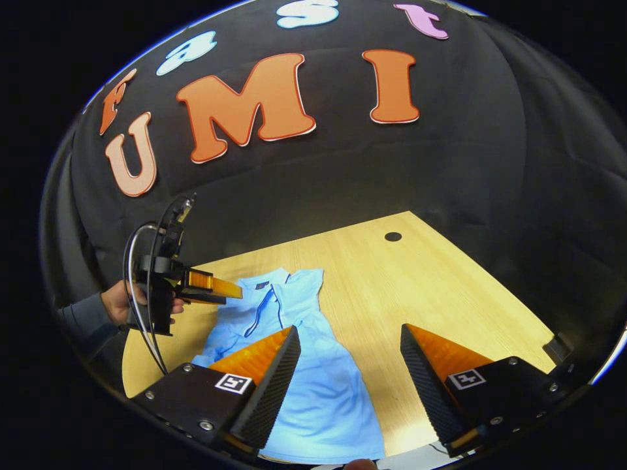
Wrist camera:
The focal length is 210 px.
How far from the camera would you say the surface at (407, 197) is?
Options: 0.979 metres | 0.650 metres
0.650 metres
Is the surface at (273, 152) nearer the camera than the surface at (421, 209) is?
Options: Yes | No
Yes
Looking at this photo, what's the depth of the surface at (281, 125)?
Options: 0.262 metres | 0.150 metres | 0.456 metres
0.456 metres
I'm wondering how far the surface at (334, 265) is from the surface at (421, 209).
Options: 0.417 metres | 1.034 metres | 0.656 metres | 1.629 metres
0.417 metres
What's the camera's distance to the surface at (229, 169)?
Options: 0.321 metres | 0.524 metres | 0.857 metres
0.524 metres
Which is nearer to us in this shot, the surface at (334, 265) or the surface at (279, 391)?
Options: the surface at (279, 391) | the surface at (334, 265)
the surface at (279, 391)
